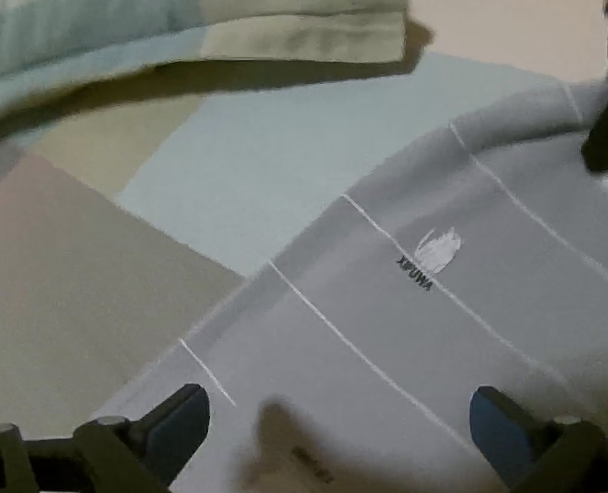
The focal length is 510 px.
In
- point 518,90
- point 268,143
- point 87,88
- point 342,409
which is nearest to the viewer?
point 342,409

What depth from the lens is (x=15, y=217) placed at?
0.311 m

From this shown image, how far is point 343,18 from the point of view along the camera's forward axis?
268 millimetres

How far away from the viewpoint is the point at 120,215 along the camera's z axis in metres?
0.278

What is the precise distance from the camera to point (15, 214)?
31.3 centimetres

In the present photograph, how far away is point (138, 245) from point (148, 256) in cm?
1.1

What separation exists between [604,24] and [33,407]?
1.280 ft

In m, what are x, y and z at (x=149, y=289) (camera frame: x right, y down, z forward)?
(-0.076, 0.020, 0.243)

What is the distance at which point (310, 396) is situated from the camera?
0.190 m

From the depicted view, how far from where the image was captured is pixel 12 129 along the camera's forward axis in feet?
1.248

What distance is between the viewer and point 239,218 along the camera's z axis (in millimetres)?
250

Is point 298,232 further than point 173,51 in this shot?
No

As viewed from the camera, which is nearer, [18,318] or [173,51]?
[18,318]

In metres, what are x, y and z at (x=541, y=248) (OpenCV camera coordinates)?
(0.097, 0.000, 0.194)

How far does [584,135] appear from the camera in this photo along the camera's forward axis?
0.708 ft

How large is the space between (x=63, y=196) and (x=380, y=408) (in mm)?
240

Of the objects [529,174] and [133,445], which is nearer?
[133,445]

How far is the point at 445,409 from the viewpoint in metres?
0.172

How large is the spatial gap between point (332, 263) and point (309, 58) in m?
0.128

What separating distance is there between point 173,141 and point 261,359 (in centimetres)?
15.7

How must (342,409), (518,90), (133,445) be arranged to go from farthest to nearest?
(518,90), (342,409), (133,445)

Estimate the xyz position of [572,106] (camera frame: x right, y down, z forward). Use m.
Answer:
(0.129, -0.070, 0.219)
